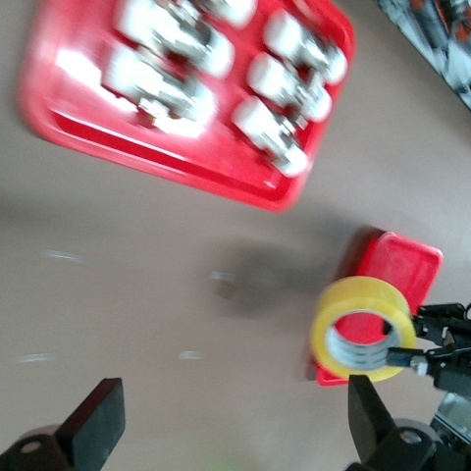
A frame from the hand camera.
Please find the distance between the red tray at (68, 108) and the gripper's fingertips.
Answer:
32.3 cm
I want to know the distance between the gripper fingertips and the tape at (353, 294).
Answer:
28.6 cm
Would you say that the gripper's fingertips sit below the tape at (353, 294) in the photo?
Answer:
yes
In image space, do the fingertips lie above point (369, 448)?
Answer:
yes
